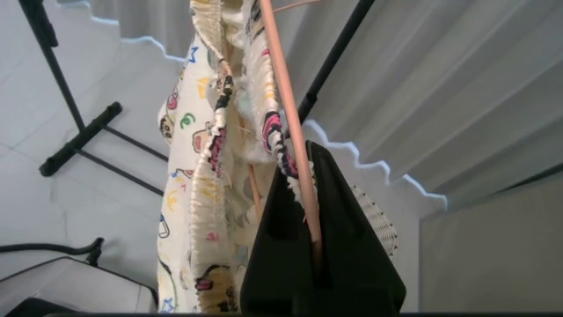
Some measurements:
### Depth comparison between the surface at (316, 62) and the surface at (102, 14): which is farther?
I'd go with the surface at (102, 14).

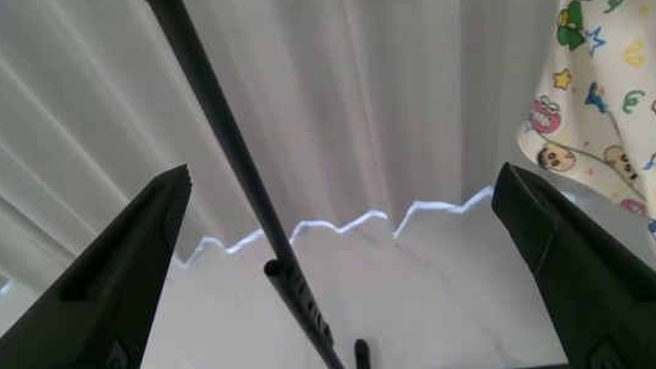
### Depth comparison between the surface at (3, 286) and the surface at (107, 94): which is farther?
I'd go with the surface at (3, 286).

